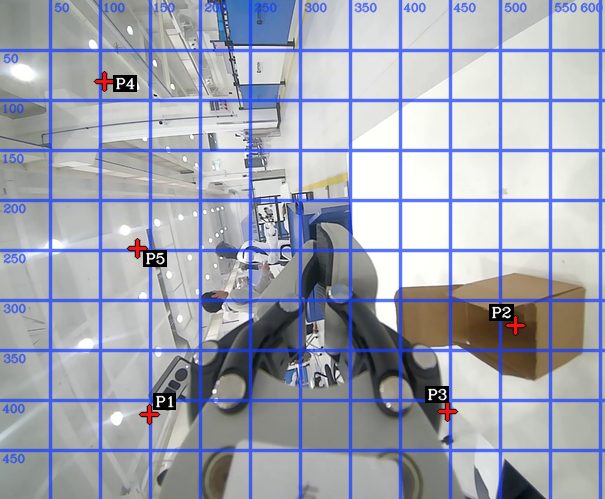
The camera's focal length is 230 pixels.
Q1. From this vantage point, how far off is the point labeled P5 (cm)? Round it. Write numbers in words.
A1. Four hundred eighty-four centimetres.

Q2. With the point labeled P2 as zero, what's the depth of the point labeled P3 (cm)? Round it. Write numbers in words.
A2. One hundred nine centimetres.

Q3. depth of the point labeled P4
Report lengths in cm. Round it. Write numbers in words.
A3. Three hundred eighty-nine centimetres.

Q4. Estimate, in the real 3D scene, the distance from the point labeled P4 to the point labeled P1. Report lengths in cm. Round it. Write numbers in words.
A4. Six hundred forty-six centimetres.

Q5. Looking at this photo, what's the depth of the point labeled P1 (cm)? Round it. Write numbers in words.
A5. Three hundred ninety-nine centimetres.

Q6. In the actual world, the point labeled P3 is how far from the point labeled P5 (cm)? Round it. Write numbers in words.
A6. Five hundred ninety-five centimetres.

